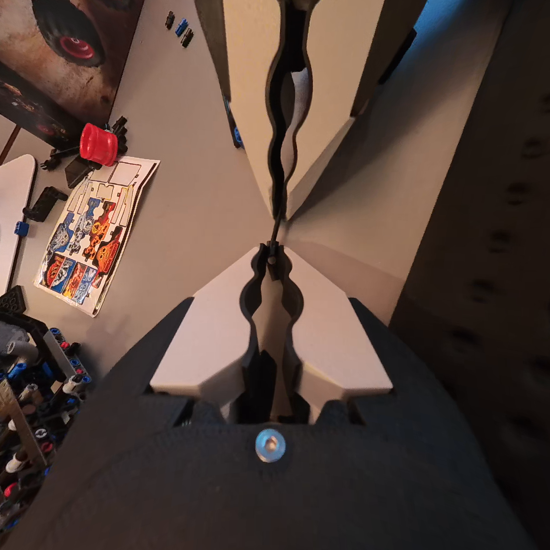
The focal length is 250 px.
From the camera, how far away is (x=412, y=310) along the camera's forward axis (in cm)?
11.3

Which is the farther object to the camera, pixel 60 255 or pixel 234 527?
pixel 60 255

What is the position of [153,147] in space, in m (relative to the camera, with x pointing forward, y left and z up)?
(0.224, 0.111, 0.117)

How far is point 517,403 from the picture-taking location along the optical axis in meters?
0.088

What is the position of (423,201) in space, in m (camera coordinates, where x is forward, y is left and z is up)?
(0.133, -0.081, 0.040)

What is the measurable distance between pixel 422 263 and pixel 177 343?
113mm

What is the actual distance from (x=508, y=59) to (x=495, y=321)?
0.422 ft

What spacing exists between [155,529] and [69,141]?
34.9 centimetres

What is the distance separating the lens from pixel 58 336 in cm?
18.3

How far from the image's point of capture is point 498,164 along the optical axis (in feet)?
0.357

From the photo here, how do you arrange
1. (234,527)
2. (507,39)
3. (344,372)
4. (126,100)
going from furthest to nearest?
(126,100) → (507,39) → (344,372) → (234,527)

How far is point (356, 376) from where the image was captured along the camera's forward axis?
0.066m

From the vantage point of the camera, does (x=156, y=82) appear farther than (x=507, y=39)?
Yes

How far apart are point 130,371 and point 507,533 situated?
0.085 meters

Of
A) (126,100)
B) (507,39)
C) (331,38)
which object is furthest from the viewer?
(126,100)

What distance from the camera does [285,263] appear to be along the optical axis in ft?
0.387

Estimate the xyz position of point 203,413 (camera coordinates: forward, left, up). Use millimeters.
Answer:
(57, 17, -32)

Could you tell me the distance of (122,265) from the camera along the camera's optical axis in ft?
0.671

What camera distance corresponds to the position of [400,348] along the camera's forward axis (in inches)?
2.93

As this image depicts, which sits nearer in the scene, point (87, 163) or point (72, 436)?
point (72, 436)

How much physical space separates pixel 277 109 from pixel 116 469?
0.469 feet

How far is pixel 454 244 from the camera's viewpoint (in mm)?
110

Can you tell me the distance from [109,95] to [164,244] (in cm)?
19.6
